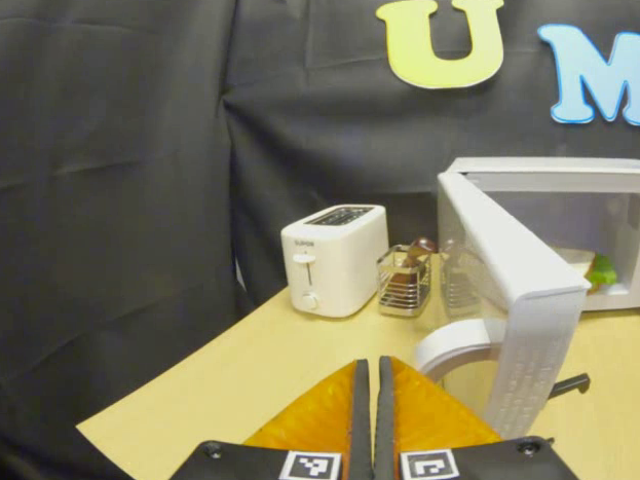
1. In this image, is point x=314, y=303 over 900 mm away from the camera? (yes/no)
No
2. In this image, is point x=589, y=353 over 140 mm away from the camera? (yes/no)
Yes
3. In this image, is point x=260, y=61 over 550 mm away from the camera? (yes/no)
Yes
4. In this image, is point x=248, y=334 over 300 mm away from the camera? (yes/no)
Yes
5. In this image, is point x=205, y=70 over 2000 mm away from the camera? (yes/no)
No
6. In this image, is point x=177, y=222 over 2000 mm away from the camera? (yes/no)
No
